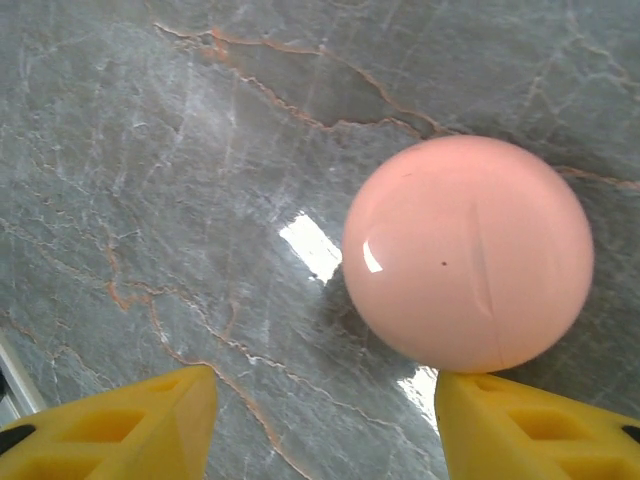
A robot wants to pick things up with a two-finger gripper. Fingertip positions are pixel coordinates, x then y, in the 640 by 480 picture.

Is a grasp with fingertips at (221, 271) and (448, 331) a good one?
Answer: No

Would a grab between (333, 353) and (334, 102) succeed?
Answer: No

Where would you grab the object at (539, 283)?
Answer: [[338, 162], [611, 355]]

